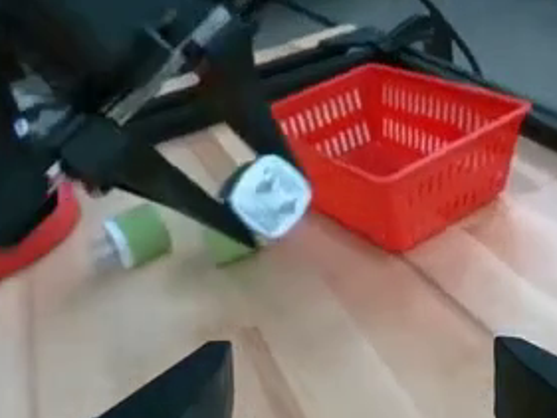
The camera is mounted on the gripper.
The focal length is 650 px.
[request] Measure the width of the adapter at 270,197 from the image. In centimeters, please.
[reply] 3.1cm
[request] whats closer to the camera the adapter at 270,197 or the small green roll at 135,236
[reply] the adapter
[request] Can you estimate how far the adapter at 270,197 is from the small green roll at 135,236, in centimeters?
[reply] 16.3cm
